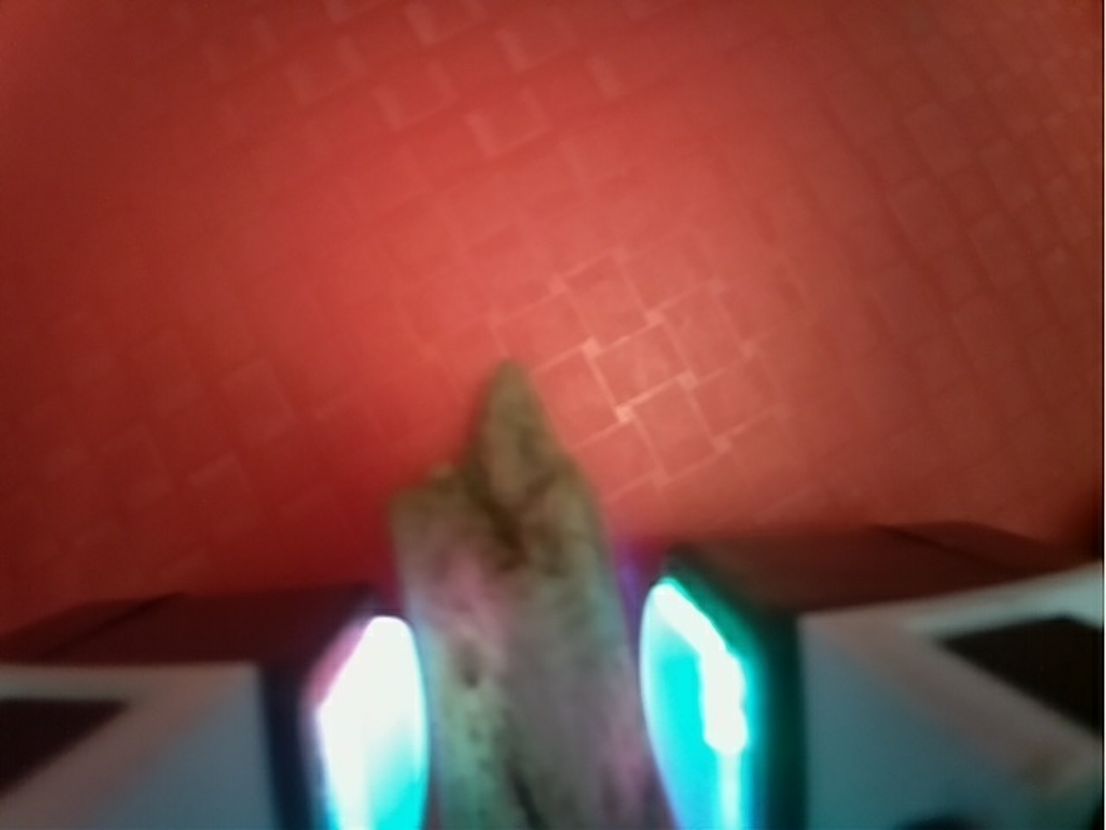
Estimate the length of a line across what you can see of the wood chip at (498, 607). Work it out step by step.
True size: about 2.3 cm
Endpoints: (408, 619), (619, 592)
Size in the image = sqrt((619 - 408)^2 + (619 - 592)^2) = 213 px
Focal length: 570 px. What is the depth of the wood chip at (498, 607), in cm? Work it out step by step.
Distance from the camera = focal length * true size / size in the image = 570 * 2.3 / 213 = 6.2 cm
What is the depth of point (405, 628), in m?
0.062
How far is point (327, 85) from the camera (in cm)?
6.1
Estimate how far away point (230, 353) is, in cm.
6.1
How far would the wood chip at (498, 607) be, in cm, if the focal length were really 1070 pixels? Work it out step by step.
Distance from the camera = focal length * true size / size in the image = 1070 * 2.3 / 213 = 11.6 cm
